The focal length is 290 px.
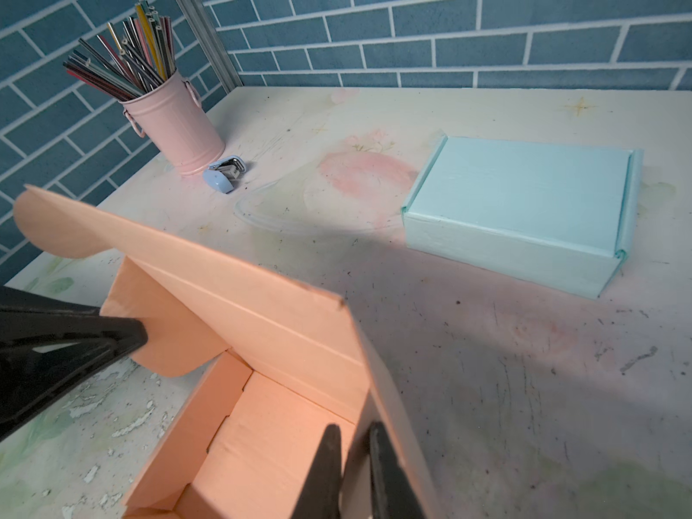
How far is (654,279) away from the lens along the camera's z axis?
20.4cm

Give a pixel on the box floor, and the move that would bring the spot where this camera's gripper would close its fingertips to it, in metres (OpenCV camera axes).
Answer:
(280, 445), offset (-0.048, 0.072, 0.115)

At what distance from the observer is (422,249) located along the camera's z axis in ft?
0.89

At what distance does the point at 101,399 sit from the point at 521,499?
0.35 m

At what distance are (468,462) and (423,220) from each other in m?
0.16

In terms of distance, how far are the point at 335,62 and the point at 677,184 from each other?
50.7 centimetres

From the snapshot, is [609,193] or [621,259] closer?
[621,259]

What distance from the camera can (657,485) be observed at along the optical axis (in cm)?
14.5

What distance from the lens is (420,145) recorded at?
14.57 inches

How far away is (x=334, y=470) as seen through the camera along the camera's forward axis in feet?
0.23

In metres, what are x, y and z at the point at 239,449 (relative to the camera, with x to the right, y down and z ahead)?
(-0.079, 0.132, 0.214)

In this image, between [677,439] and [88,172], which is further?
[88,172]

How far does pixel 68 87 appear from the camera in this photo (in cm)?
52.0

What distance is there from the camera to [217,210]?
41.2 cm

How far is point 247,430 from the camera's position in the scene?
8.65 inches

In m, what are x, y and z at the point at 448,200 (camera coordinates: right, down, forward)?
(0.086, -0.045, 0.245)

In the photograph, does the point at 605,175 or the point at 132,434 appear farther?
the point at 132,434

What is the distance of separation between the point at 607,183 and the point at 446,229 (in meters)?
0.12
